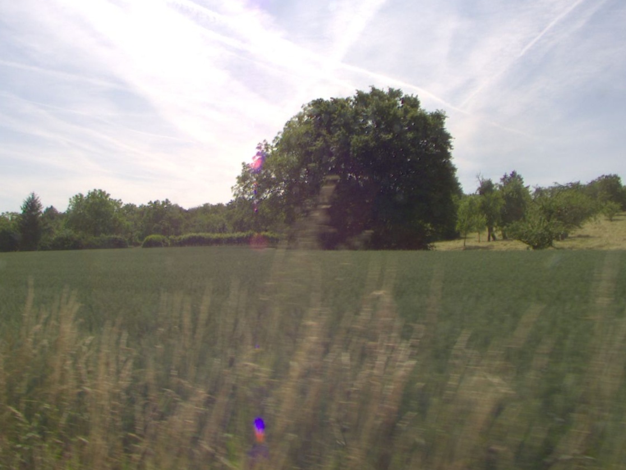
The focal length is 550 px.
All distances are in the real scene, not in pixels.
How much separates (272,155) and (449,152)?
16.9 meters

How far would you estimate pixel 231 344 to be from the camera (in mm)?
4779

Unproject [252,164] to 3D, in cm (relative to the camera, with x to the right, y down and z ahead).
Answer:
(-588, -646, 5264)

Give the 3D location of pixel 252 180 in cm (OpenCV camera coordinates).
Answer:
(-584, -499, 5236)

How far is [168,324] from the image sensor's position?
558 cm

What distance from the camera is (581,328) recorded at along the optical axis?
4.43 m

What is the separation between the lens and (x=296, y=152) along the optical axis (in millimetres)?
58148

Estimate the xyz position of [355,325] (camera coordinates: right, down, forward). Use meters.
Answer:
(0.38, 0.79, 5.05)

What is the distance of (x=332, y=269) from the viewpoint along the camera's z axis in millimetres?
11950

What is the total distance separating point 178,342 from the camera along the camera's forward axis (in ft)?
14.0

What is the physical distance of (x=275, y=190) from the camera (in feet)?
170

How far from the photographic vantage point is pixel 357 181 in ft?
134

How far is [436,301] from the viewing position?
686 cm

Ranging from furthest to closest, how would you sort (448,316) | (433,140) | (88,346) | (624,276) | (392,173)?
(433,140) > (392,173) > (624,276) > (448,316) > (88,346)

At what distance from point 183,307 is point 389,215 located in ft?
117

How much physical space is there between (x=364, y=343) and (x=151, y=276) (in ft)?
28.9

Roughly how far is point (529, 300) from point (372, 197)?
36.9 meters

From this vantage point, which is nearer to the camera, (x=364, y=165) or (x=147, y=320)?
(x=147, y=320)

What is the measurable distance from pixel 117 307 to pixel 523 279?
6.12 m

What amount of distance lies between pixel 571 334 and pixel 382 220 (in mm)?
41766

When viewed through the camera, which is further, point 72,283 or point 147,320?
point 72,283

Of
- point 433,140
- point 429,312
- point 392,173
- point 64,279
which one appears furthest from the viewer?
point 433,140

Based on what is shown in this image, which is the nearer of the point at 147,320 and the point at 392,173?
the point at 147,320
